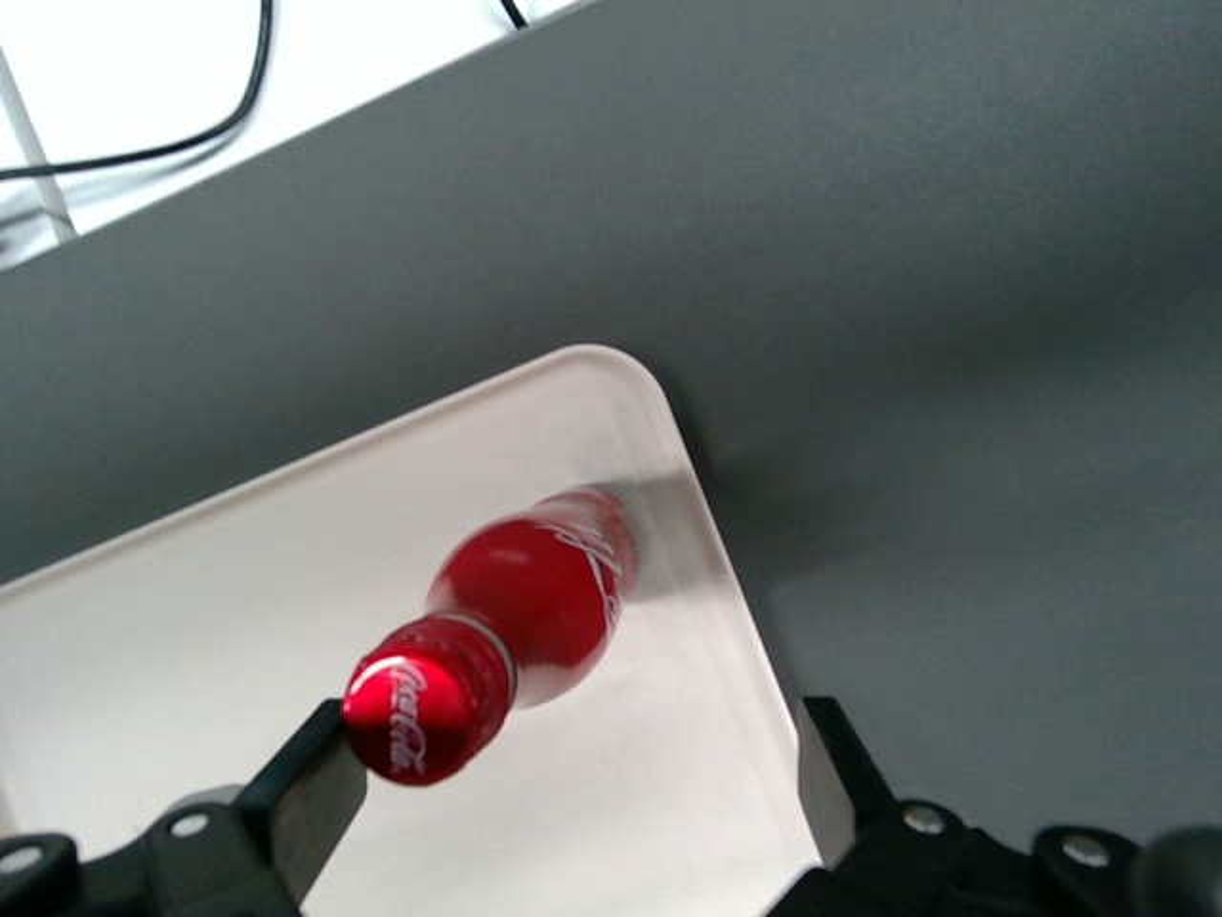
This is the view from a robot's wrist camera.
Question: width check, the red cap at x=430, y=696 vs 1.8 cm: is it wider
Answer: Yes

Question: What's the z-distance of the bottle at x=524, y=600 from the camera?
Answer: 16.9 cm

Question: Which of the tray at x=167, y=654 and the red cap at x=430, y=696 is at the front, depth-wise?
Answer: The red cap

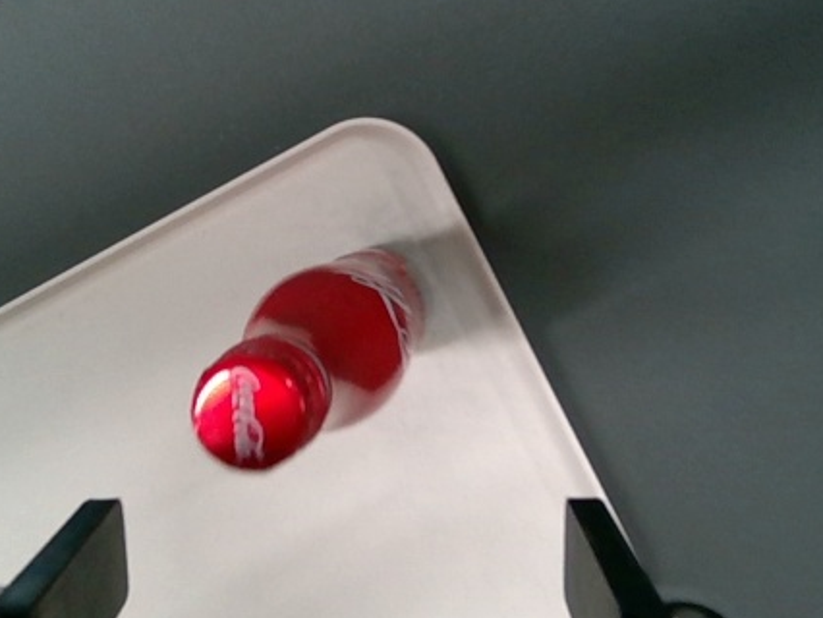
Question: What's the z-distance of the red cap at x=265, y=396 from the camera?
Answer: 15.8 cm

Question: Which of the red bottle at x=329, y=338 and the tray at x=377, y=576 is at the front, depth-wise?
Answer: The red bottle

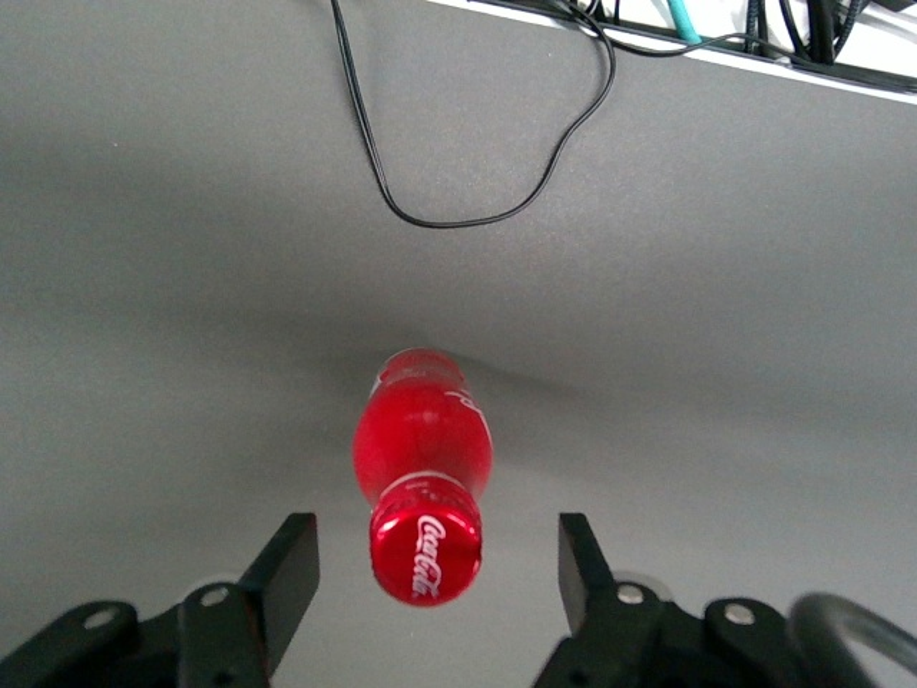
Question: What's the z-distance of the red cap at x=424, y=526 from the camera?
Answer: 12.9 cm

